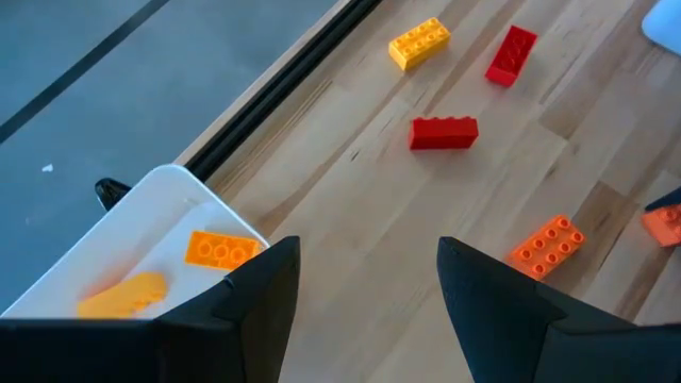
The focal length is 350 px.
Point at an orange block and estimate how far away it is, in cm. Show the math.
Pixel: (557, 240)
Opposite edges: (533, 234), (558, 264)
Size in pixels = √((558 - 533)² + (264 - 234)²) = 39 px
Real size ≈ 3.3 cm
Distance from the camera = focal length × real size / size in pixels = 350 × 3.3 / 39 = 29.6 cm
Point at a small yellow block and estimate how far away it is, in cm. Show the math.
Pixel: (424, 40)
Opposite edges: (393, 59), (445, 28)
Size in pixels = √((445 - 393)² + (59 - 28)²) = 61 px
Real size ≈ 6.6 cm
Distance from the camera = focal length × real size / size in pixels = 350 × 6.6 / 61 = 37.9 cm
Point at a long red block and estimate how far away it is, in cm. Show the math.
Pixel: (438, 133)
Opposite edges: (410, 134), (478, 132)
Size in pixels = √((478 - 410)² + (134 - 132)²) = 68 px
Real size ≈ 6.6 cm
Distance from the camera = focal length × real size / size in pixels = 350 × 6.6 / 68 = 34.0 cm
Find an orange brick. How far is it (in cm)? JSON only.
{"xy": [661, 219], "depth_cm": 31.2}
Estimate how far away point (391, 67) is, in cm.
40.0
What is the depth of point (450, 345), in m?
0.310
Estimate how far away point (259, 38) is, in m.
1.451
